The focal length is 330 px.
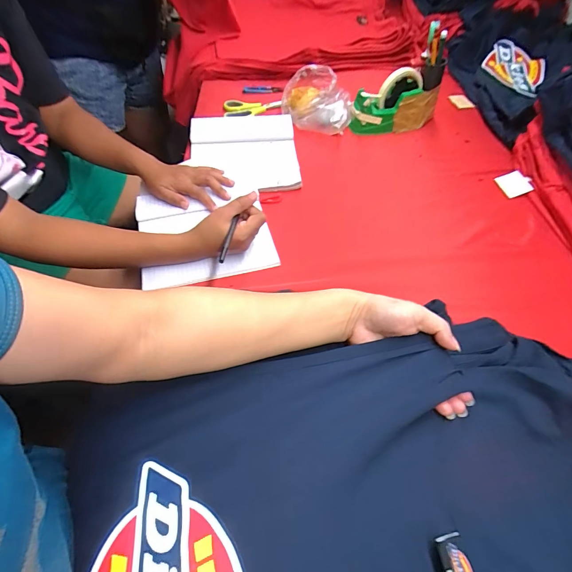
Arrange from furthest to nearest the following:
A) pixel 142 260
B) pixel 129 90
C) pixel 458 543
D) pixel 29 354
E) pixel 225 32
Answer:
pixel 129 90, pixel 225 32, pixel 142 260, pixel 458 543, pixel 29 354

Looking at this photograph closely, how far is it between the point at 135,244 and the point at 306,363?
29.4 centimetres

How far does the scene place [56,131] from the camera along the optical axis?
0.600m

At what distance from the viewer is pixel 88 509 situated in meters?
0.284

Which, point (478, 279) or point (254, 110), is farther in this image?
point (254, 110)

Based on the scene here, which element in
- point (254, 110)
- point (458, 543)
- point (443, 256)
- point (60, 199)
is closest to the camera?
point (458, 543)

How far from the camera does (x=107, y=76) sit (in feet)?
2.924

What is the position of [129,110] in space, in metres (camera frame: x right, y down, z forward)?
(-0.556, -0.624, 1.187)

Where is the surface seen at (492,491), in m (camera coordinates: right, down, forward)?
(0.175, 0.174, 0.283)

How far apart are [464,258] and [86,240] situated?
21.98 inches

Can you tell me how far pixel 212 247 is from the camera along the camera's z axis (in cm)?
47.6

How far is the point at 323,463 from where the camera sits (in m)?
0.300

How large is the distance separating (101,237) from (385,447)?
0.434 metres

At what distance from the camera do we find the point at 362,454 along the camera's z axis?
11.79 inches

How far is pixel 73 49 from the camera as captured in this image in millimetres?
827

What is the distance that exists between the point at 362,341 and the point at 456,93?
0.786 metres

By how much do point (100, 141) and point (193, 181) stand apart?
0.638 feet

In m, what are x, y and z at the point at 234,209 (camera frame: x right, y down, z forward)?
(-0.070, -0.105, 0.454)

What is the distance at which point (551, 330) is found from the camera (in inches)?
17.78

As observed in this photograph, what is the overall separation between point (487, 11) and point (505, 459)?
1.118 metres

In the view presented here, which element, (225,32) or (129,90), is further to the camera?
(129,90)

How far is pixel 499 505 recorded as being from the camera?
27.7cm
